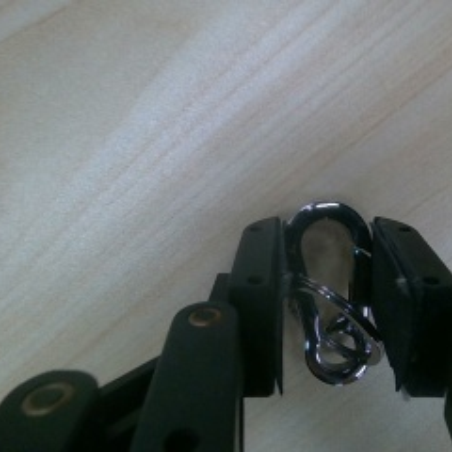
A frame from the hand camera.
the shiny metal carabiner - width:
0.7 inches.
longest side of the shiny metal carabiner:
1.7 inches.
